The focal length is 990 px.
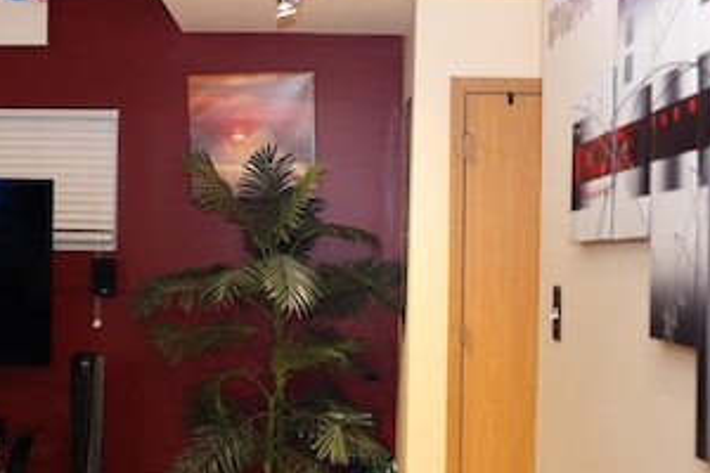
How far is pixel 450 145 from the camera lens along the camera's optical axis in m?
4.22

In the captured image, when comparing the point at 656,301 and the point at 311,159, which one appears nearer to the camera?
the point at 656,301

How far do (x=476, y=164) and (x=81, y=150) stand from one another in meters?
1.98

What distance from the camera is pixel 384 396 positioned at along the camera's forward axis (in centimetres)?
489

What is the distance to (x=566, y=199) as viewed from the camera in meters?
2.32

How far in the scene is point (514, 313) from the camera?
4.20 metres

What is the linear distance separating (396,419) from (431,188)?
123 cm

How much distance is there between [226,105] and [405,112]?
0.89m

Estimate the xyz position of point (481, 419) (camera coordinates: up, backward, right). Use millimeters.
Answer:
(-780, -4176, 537)

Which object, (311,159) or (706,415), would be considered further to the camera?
(311,159)

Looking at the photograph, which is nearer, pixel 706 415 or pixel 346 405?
pixel 706 415

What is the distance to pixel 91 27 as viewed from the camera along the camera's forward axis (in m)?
4.88

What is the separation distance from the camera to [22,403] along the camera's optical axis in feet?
15.7

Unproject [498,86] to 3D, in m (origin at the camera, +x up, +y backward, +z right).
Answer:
(0.63, -4.23, 0.60)

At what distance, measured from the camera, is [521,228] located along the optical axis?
4.22 m

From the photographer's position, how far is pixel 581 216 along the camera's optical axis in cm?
212

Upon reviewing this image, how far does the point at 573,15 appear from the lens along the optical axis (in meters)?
2.30

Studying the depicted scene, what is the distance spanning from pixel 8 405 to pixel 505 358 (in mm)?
2440

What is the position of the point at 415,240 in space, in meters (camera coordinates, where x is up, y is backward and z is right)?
(-0.02, -4.21, 0.25)

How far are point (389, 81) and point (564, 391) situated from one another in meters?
2.91

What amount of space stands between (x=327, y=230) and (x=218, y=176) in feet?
1.89
